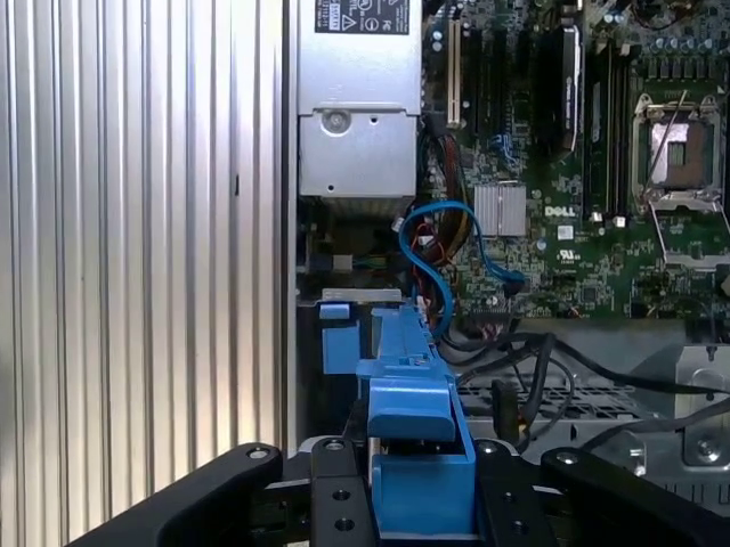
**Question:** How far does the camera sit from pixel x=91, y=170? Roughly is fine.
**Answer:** Looks like 40cm.

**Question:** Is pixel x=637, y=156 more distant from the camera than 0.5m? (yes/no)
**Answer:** No.

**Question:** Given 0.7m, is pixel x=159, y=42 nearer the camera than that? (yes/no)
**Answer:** Yes.

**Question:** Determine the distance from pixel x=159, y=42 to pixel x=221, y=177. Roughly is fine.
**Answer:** I get 13cm.

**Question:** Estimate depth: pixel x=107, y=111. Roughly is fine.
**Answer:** Around 40cm.

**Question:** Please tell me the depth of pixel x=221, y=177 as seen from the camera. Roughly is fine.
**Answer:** About 40cm from the camera.

